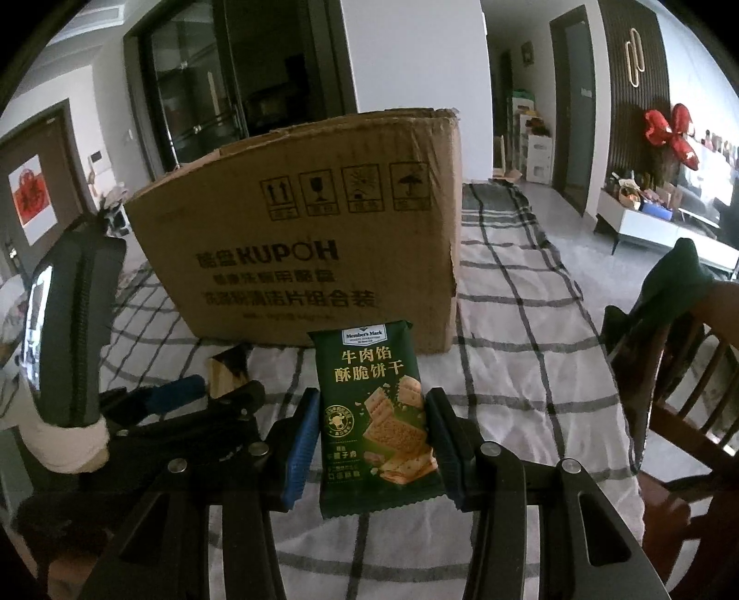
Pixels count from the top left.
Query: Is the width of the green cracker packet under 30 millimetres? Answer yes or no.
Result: No.
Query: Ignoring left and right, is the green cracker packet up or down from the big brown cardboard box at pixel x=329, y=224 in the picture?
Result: Down.
